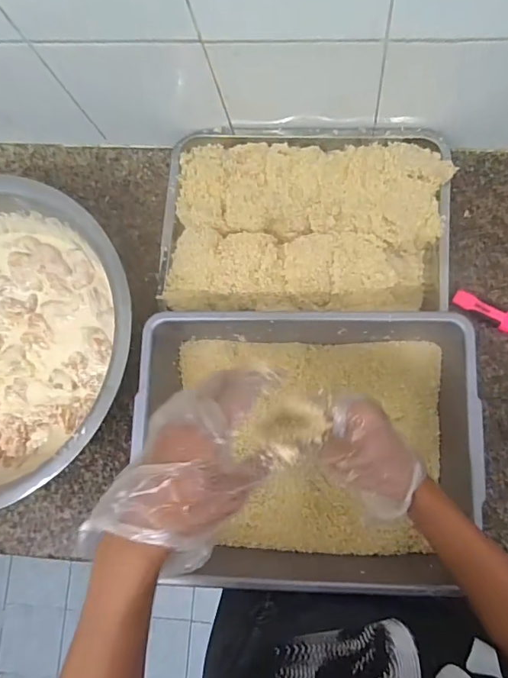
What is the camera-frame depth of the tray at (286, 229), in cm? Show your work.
Edge pixels: (163, 217), (449, 217)
Physical size across the view ≈ 39.9 cm
Apparent size = 449 − 163 = 286 px
Focal length ≈ 470 px
Distance = focal length × physical size ÷ apparent size = 470 × 39.9 ÷ 286 = 65.6 cm
